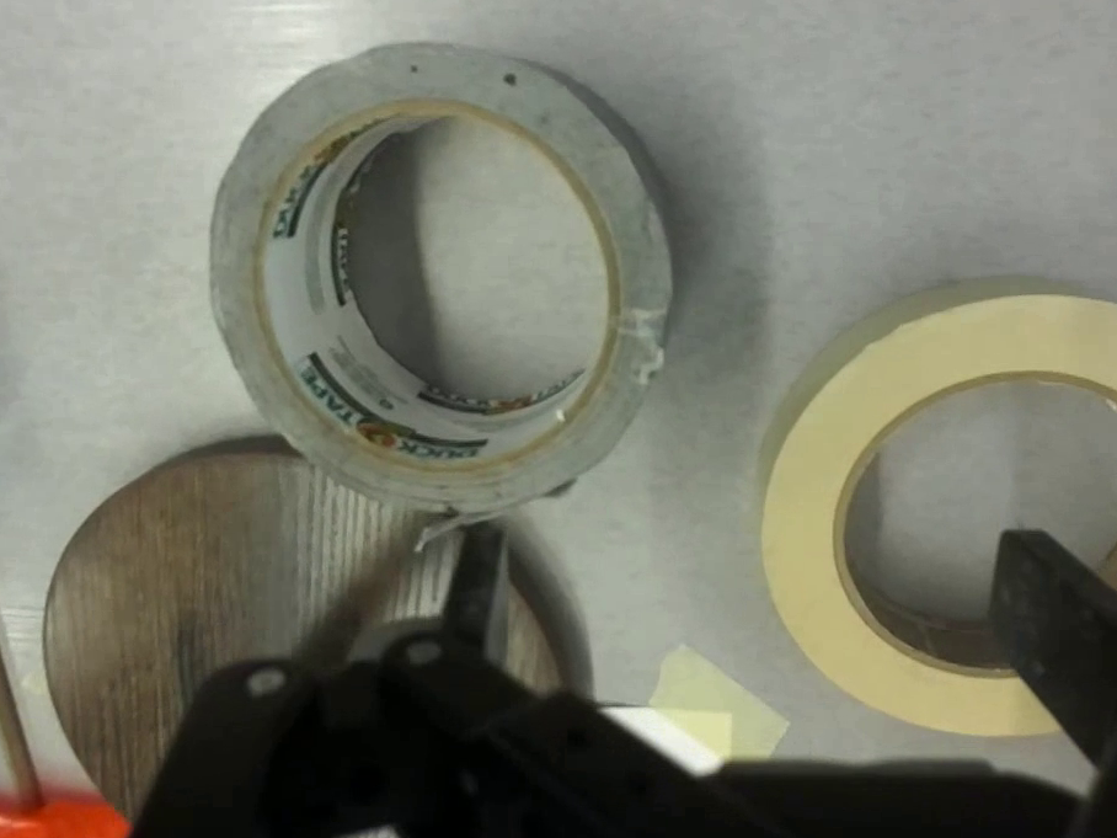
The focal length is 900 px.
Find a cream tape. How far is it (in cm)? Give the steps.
Pixel: (433, 450)
Endpoints: (408, 504), (470, 50)
Size in the image = √((470 − 408)² + (504 − 50)²) = 458 px
True size ≈ 9.8 cm
Depth = focal length × true size / size in the image = 900 × 9.8 / 458 = 19.3 cm
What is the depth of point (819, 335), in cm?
23.2
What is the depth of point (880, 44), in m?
0.21
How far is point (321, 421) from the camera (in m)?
0.21
